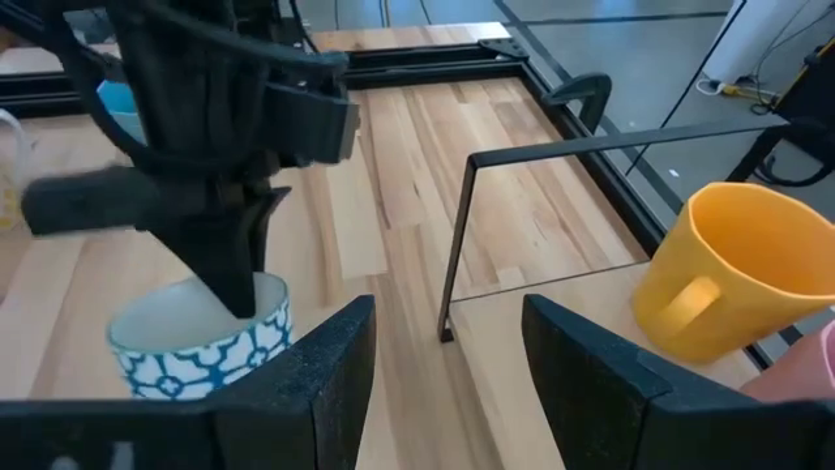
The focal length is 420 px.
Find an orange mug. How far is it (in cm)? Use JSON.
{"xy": [711, 281], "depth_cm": 23.3}
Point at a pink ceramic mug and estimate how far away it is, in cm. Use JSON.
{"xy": [799, 379], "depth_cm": 20.1}
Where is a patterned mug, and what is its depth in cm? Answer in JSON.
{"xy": [172, 325], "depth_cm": 21.8}
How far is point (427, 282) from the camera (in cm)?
38.0
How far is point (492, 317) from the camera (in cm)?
30.7
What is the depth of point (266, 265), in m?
0.38
